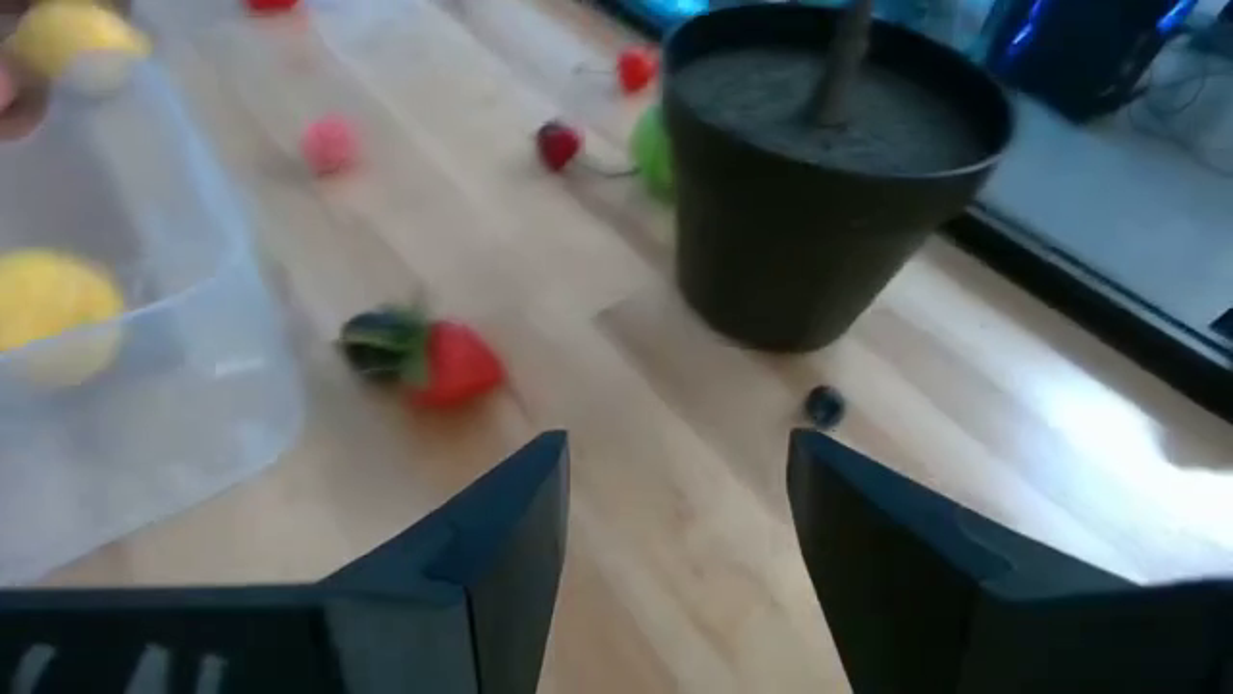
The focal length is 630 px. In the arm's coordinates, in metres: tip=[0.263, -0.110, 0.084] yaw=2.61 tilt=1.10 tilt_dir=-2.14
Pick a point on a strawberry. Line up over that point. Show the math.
Strawberry: pixel (436, 361)
Where the gripper would land: (643, 639)
Offset right in the picture ≈ -0.070 m
Offset up in the picture ≈ 0.077 m
Picture right, in the arm's axes = (cos(yaw), sin(yaw)) = (cos(2.61), sin(2.61)) = (-0.862, 0.507)
Picture up, in the arm's axes = (-sin(yaw), cos(yaw)) = (-0.507, -0.862)
Move = offset right × picture right + offset up × picture up = -0.070 × (-0.862, 0.507) + 0.077 × (-0.507, -0.862) = (0.021, -0.102) m
New position = tip + move = (0.263, -0.110) + (0.021, -0.102) = (0.284, -0.212) m
Distance to move = √(0.021² + (-0.102)²) = 0.104 m
Lined up before the move (within 0.02 m)? 0.104 ≥ 0.02, so no
